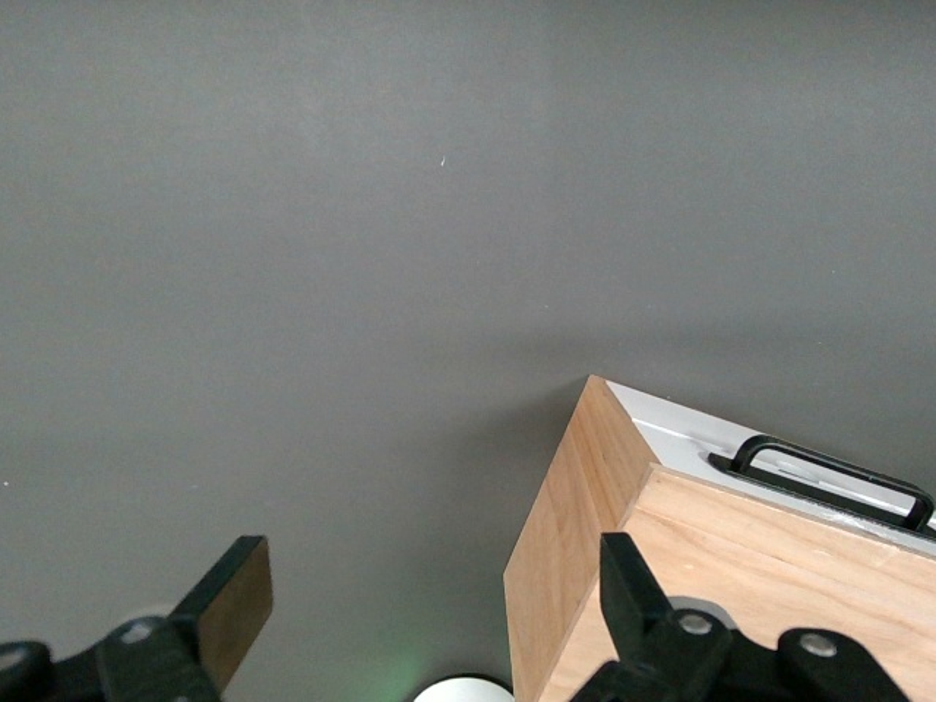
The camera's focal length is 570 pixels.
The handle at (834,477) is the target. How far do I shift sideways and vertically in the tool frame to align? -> 31.3 centimetres right and 6.5 centimetres down
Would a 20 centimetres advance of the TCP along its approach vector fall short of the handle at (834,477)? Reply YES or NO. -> YES
